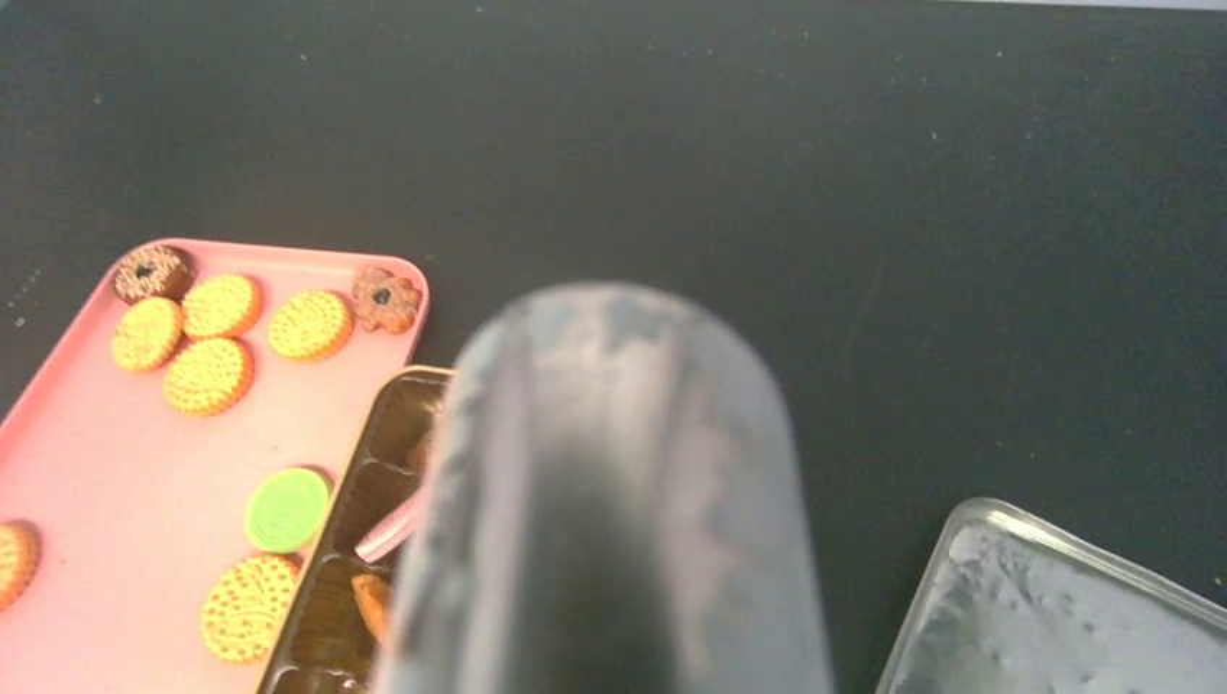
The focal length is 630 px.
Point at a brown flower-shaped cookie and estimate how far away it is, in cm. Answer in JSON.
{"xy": [385, 295], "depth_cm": 37.6}
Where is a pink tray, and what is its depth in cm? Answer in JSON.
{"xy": [129, 477], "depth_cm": 33.8}
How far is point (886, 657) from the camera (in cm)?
27.2
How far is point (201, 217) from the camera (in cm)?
43.8
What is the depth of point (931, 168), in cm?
41.3
